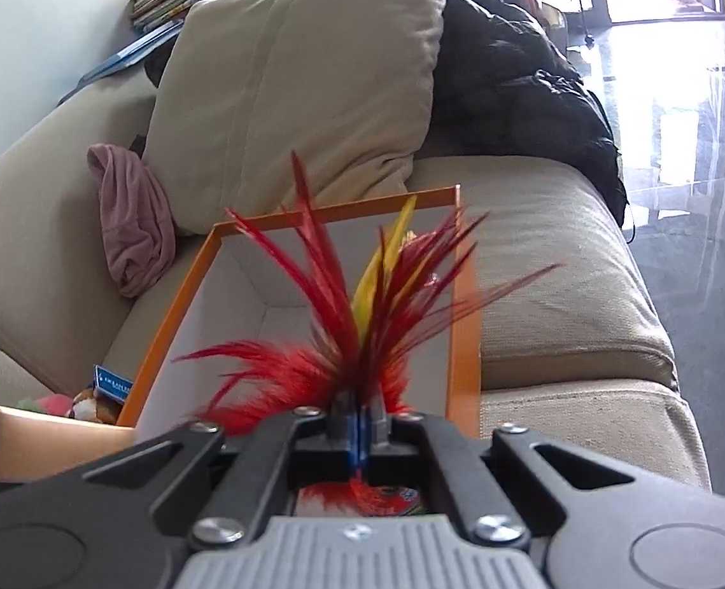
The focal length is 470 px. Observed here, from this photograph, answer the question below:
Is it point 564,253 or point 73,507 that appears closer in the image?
point 73,507

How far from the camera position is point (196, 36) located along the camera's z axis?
0.644m

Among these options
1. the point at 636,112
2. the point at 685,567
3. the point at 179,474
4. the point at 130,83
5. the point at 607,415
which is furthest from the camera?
the point at 636,112

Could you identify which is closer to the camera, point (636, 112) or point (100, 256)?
point (100, 256)

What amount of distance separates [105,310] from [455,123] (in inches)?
21.85

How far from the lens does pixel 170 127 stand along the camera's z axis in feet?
2.065

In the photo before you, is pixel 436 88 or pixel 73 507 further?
pixel 436 88

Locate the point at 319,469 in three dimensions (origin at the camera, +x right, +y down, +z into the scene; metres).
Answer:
(-0.009, 0.035, 0.090)

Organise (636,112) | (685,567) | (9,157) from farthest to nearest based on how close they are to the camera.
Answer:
(636,112) > (9,157) > (685,567)

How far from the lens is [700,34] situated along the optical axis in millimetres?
1695

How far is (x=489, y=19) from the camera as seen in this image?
608 millimetres

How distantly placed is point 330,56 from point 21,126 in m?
0.686

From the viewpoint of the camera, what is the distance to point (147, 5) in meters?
1.035

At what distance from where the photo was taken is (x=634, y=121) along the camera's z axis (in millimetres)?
1328

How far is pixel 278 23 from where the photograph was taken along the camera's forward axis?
1.916 feet

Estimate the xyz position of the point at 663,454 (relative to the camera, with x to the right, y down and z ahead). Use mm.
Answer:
(224, 121, 288)

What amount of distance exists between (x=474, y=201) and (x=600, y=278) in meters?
0.177

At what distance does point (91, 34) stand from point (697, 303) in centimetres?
151.9

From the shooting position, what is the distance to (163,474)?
0.226 feet

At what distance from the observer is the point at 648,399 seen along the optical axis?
1.065ft

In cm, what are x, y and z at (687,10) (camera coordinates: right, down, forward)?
(188.9, -162.1, 188.9)

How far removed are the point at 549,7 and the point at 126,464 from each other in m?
1.999

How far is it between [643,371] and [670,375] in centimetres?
4.2
